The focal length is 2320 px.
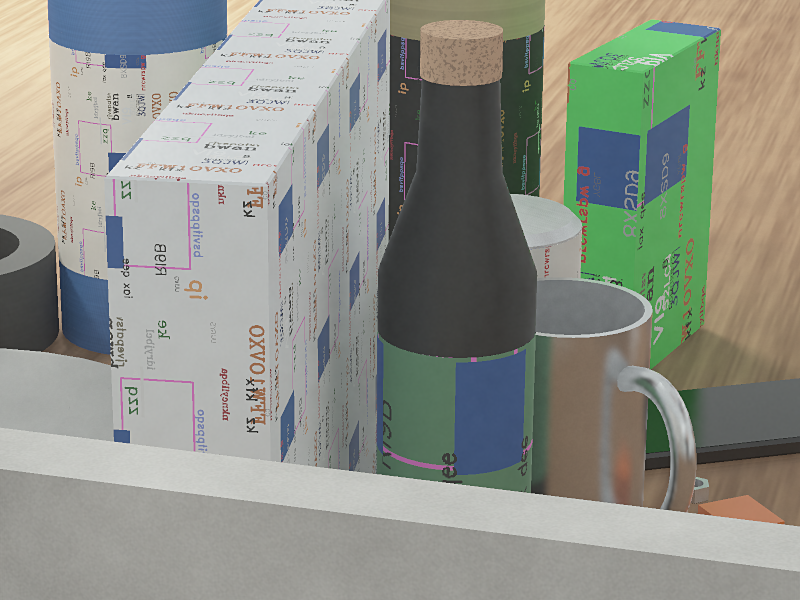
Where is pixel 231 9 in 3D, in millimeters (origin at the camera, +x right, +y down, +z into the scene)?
(-137, -236, 1885)

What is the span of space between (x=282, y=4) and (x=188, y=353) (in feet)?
0.834

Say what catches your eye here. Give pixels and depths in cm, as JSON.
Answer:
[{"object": "bottle", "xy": [457, 285], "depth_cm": 84.4}]

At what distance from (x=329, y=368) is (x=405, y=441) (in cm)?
4.0

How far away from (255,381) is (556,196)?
0.690 meters

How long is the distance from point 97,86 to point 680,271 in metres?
0.303

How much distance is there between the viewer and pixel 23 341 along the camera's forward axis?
1.157m

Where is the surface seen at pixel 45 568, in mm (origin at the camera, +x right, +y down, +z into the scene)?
(-75, 57, 491)

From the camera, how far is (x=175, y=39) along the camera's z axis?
3.649 ft

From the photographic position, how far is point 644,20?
6.106 feet

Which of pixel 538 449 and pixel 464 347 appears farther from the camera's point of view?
pixel 538 449

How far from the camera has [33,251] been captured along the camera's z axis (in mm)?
1169

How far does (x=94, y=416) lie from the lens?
1060 mm

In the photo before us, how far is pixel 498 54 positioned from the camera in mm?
836

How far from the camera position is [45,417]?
1067 millimetres

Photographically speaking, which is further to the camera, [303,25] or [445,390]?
[303,25]

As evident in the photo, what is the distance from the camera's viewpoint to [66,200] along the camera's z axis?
3.781 feet

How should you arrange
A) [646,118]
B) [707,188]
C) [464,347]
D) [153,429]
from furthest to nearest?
[707,188]
[646,118]
[464,347]
[153,429]
